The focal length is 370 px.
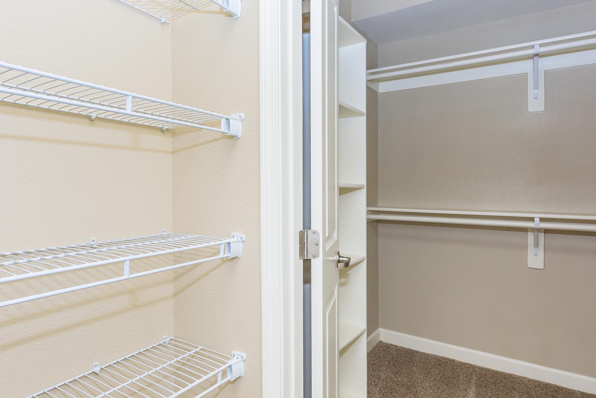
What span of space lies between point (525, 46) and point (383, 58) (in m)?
1.02

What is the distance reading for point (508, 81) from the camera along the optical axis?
242cm

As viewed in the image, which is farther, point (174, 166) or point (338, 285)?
point (338, 285)

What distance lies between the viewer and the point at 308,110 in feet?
3.88

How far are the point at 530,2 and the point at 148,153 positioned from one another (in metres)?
2.34

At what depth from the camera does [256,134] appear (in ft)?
3.49

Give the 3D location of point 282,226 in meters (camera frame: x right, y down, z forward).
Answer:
(-0.04, 0.08, 1.05)

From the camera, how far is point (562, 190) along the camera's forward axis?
229cm

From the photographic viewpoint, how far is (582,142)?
2236mm

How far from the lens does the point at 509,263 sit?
8.04ft

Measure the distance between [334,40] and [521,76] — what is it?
158 centimetres

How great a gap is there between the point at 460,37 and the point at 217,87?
2141 mm

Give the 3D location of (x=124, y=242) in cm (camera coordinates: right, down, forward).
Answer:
(-51, 13, 108)

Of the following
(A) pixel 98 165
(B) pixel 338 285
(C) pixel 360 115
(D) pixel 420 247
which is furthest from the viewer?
(D) pixel 420 247

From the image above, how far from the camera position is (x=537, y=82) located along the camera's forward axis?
230 cm

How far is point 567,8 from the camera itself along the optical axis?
2.26 meters

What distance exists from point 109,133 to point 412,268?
231 centimetres

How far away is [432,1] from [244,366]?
2211mm

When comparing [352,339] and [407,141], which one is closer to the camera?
[352,339]

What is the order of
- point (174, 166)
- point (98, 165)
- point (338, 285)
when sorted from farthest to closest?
point (338, 285) > point (174, 166) > point (98, 165)

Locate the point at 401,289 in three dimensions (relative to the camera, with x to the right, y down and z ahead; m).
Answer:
(0.78, 0.68, 2.82)

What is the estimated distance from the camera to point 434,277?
270 cm

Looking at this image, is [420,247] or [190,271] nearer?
[190,271]
